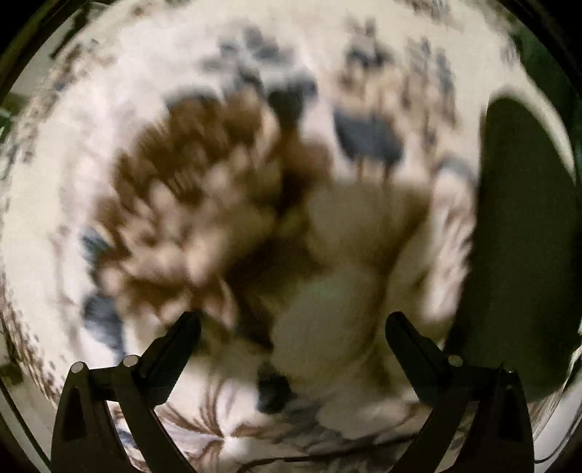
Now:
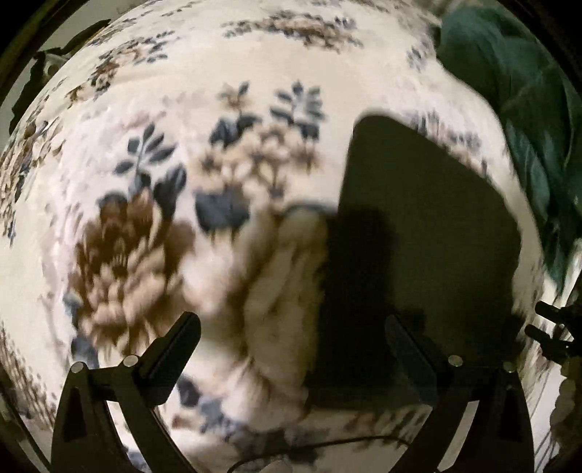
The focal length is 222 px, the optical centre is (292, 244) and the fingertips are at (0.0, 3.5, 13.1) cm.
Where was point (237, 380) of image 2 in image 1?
[351, 377]
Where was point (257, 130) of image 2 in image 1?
[399, 66]
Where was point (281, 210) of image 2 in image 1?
[435, 160]
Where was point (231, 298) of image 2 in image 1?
[378, 259]
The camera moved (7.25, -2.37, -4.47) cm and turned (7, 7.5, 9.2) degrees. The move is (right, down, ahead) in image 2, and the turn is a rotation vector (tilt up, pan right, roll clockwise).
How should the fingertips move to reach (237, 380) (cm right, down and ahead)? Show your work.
Same point in image 1: (351, 377)
Lens distortion: too large to triangulate
Depth ≈ 14.0 cm
Right of the camera ≈ -4.1 cm
Down from the camera ≈ 10.2 cm
Offset = (right, down, depth) - fingertips = (-4.1, 10.2, 14.0) - (0.0, 3.5, 13.1) = (-4.1, 6.7, 0.9) cm
Is that point where the fingertips would close? no
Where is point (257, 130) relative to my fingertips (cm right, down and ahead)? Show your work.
Same point in image 1: (399, 66)
Lens distortion: too large to triangulate
Depth ≈ 17.7 cm
Right of the camera ≈ -3.1 cm
Down from the camera ≈ -10.1 cm
Offset = (right, down, depth) - fingertips = (-3.1, -10.1, 17.7) - (0.0, 3.5, 13.1) = (-3.1, -13.6, 4.6) cm
Is that point where the fingertips would close? no
